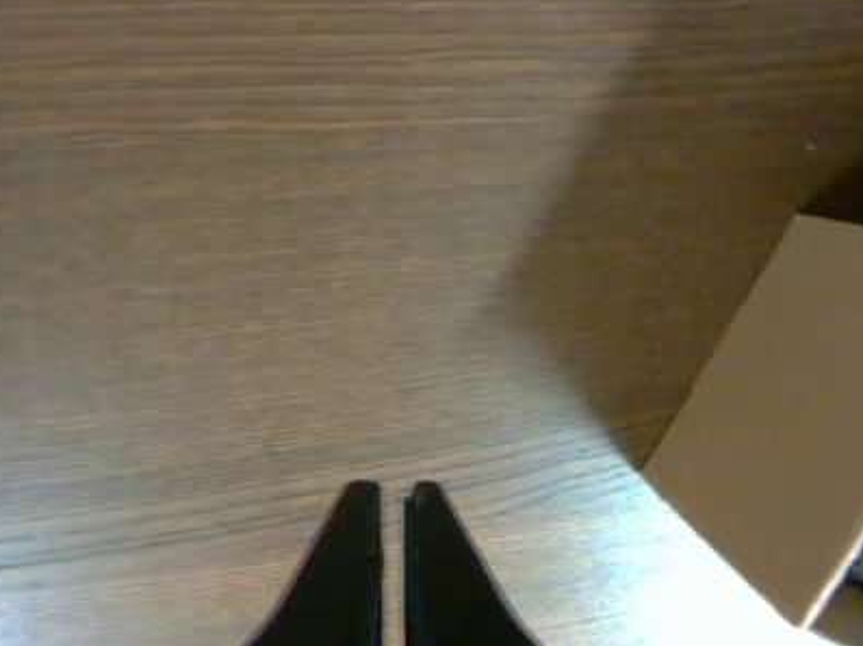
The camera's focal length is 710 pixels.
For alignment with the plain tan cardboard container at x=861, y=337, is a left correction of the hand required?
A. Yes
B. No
B
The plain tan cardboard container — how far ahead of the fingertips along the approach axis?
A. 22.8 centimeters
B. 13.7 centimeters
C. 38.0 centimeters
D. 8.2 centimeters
B
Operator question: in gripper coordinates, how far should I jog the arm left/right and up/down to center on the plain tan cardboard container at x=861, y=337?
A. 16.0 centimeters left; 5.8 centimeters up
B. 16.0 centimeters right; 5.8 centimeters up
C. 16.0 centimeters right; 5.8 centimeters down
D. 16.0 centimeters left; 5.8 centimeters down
C
